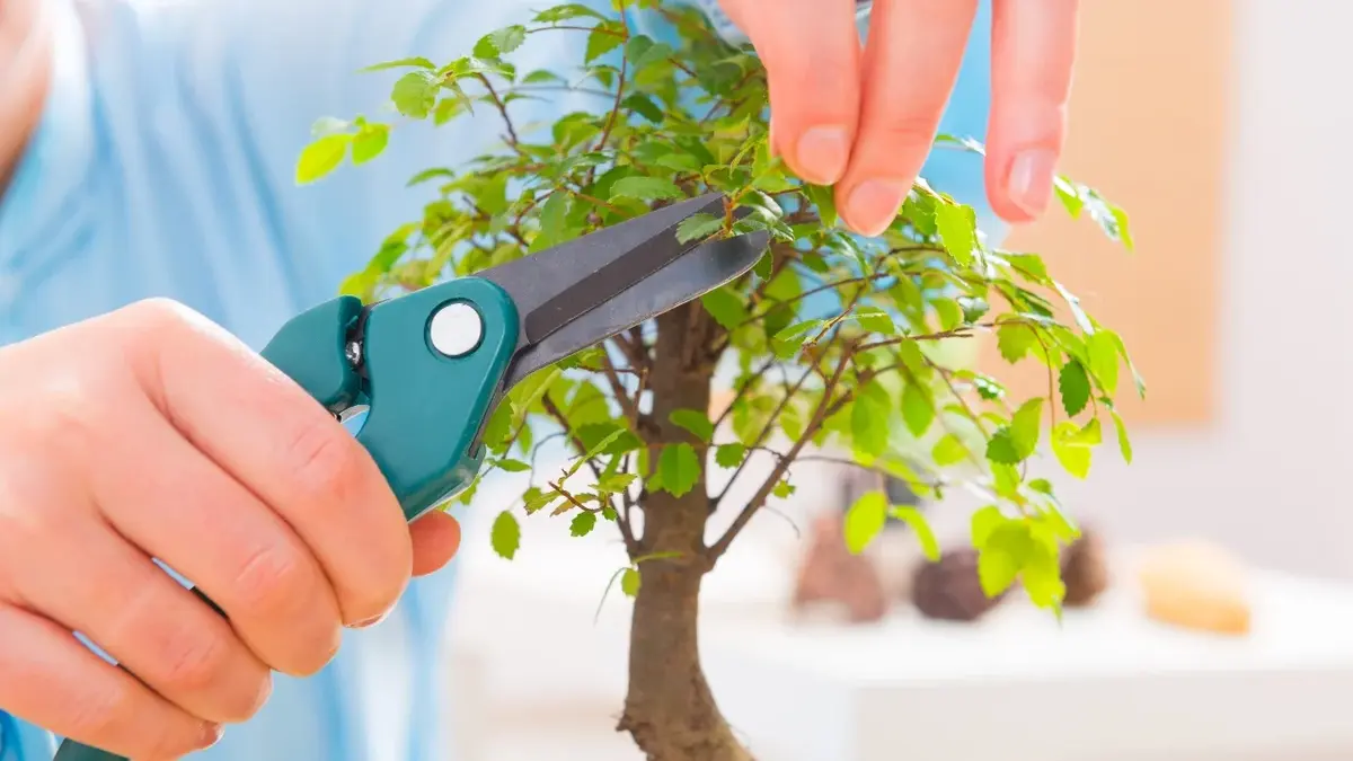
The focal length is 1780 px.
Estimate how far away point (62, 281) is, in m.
0.522
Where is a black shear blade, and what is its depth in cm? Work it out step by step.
Pixel: (644, 300)
Edge pixels: (503, 381), (766, 237)
Size in pixels = √((766 - 503)² + (381 - 237)²) = 300 px
True size ≈ 5.3 cm
Distance = focal length × true size / size in pixels = 1780 × 5.3 / 300 = 31.4 cm
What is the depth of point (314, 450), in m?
0.296
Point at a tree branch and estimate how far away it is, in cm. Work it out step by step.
Pixel: (783, 465)
Edge pixels: (712, 565), (850, 351)
Size in pixels = √((850 - 712)² + (565 - 351)²) = 255 px
True size ≈ 5.2 cm
Distance = focal length × true size / size in pixels = 1780 × 5.2 / 255 = 36.3 cm
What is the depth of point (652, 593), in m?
0.376
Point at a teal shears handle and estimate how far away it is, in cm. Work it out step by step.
Pixel: (408, 378)
Edge pixels: (298, 316), (482, 418)
Size in pixels = √((482 - 298)² + (418 - 316)²) = 210 px
True size ≈ 3.7 cm
Distance = focal length × true size / size in pixels = 1780 × 3.7 / 210 = 31.4 cm
